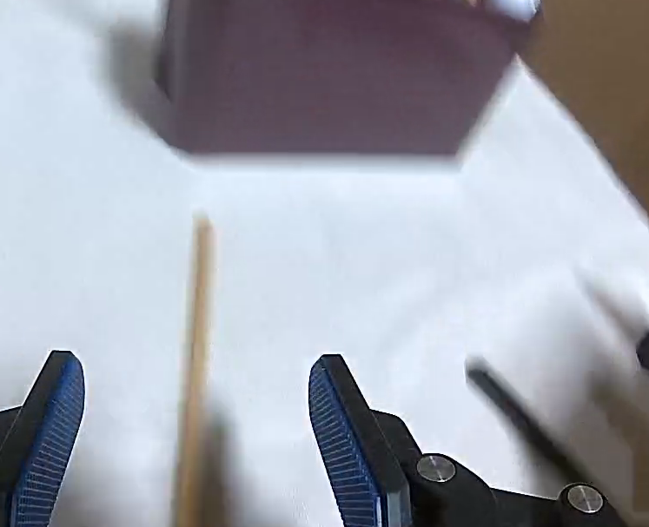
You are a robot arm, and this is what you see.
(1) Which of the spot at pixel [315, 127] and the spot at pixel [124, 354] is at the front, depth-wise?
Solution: spot at pixel [124, 354]
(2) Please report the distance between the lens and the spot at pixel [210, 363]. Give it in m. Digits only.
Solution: 0.187
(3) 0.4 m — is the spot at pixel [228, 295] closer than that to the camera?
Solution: Yes.
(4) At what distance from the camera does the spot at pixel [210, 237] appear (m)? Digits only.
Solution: 0.219
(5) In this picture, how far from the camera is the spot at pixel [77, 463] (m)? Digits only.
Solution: 0.148
